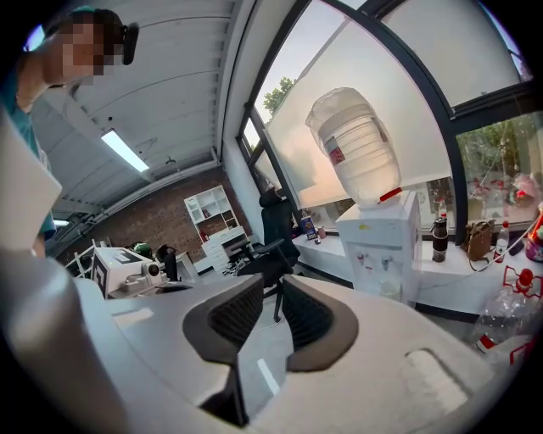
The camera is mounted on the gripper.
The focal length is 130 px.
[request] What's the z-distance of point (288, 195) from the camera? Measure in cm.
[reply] 181.7 centimeters
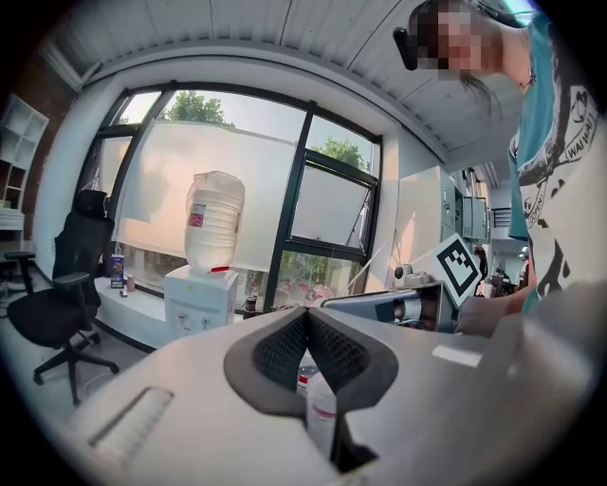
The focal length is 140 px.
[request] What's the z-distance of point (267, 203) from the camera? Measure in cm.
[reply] 115.2 centimeters
